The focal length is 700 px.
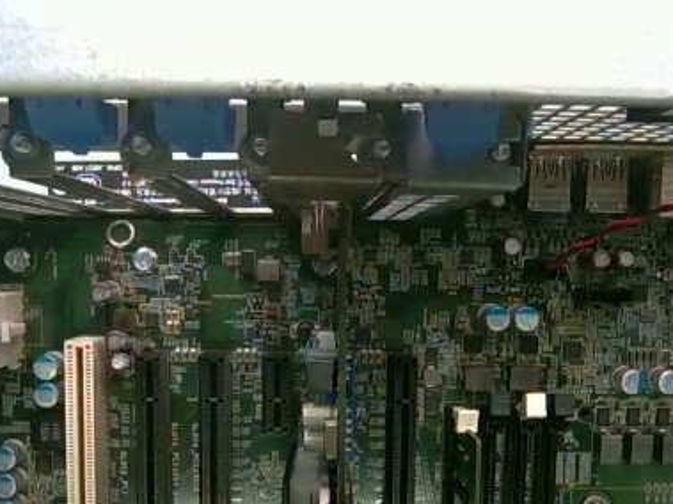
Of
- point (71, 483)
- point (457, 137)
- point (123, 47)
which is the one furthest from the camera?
point (71, 483)

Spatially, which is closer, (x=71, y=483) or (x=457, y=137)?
(x=457, y=137)

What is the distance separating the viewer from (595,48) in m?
0.081

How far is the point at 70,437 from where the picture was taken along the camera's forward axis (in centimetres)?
21.4

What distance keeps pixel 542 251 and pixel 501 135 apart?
0.389ft

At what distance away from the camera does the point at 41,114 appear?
10.6 cm

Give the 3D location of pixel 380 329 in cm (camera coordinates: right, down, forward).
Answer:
(1.5, 2.6, 23.0)

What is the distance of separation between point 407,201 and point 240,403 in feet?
0.350

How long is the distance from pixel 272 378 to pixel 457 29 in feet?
0.539

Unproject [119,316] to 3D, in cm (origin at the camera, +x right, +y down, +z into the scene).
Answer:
(-7.1, 2.1, 22.6)

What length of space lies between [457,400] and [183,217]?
0.108m

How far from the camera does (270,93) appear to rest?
8.1 centimetres

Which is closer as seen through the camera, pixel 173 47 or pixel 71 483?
pixel 173 47

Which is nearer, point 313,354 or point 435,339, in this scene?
point 313,354

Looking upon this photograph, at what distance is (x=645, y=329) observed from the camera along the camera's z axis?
23.3 cm

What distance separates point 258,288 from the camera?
229 mm

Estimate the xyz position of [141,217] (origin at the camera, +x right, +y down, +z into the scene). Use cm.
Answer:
(-6.3, -1.1, 22.7)

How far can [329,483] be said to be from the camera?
17.0 centimetres

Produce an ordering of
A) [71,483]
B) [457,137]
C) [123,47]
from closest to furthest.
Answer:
[123,47] < [457,137] < [71,483]

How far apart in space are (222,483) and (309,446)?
0.073 metres

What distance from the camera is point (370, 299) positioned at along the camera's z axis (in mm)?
230

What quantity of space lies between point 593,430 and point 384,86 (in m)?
0.188

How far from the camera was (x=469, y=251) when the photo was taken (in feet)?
0.760
